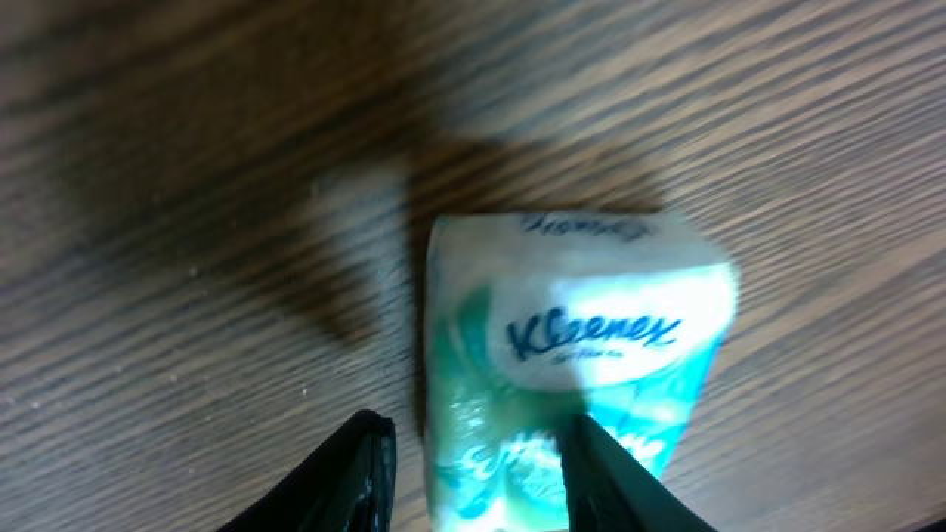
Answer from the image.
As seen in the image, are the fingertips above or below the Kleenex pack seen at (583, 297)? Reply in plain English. In the image, the fingertips are below the Kleenex pack seen at (583, 297).
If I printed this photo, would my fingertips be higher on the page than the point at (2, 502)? Yes.
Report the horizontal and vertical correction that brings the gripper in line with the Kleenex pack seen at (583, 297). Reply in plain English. You point straight at the Kleenex pack after moving 1.8 centimeters to the right and 3.4 centimeters up.
